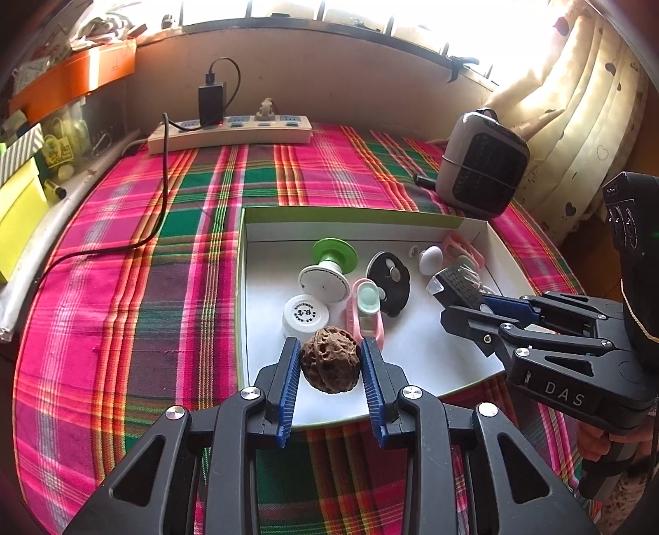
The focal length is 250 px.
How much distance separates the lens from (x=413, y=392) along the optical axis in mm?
75

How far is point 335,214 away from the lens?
0.620 feet

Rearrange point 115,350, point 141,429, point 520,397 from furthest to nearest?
point 520,397, point 115,350, point 141,429

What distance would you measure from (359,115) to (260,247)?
16.53 inches

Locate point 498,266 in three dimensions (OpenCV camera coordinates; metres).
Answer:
(0.170, -0.014, 0.213)

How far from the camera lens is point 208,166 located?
0.26m

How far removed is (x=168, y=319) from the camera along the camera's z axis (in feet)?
0.47

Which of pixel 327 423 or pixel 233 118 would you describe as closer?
pixel 327 423

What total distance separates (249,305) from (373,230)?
0.12 metres

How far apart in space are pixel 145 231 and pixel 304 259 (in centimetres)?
14.9

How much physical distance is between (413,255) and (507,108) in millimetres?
505

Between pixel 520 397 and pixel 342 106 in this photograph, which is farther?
pixel 342 106

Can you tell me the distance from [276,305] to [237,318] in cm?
4.8

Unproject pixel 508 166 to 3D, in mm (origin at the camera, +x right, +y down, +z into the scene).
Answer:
(220, -140, 231)

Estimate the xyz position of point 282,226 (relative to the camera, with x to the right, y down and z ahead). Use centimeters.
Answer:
(-3.6, -4.1, 18.7)

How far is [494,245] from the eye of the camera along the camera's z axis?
21.7 centimetres

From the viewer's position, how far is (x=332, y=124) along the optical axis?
45.3 cm

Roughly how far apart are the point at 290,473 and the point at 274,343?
0.08 meters

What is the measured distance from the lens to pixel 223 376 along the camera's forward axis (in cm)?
13.0

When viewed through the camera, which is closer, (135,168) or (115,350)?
(115,350)

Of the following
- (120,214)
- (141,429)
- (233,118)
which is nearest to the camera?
(141,429)

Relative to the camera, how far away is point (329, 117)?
1.448ft

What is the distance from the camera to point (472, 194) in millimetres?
269
